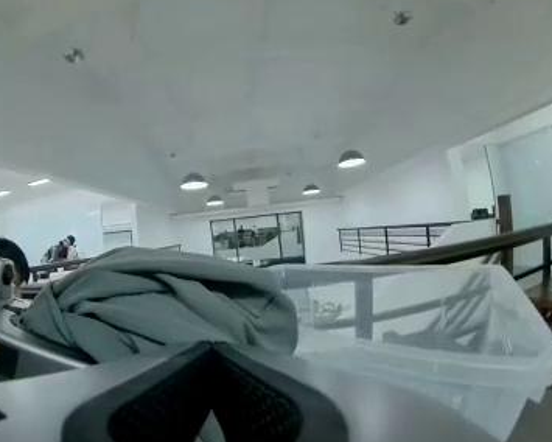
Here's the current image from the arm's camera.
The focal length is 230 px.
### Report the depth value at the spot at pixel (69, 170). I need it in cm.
Approx. 259.2 centimetres.

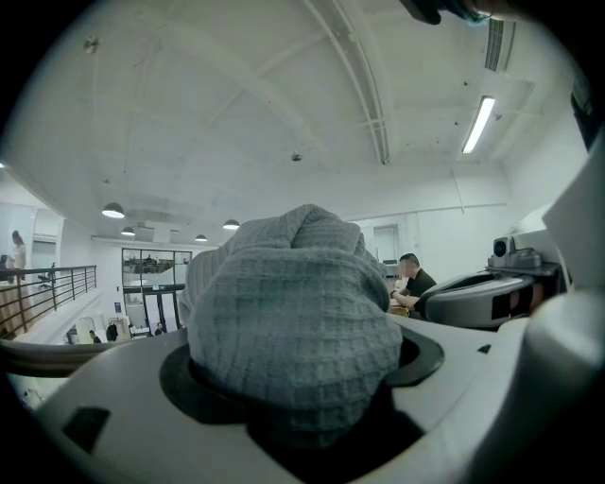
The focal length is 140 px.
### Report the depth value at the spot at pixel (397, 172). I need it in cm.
Approx. 270.7 centimetres.

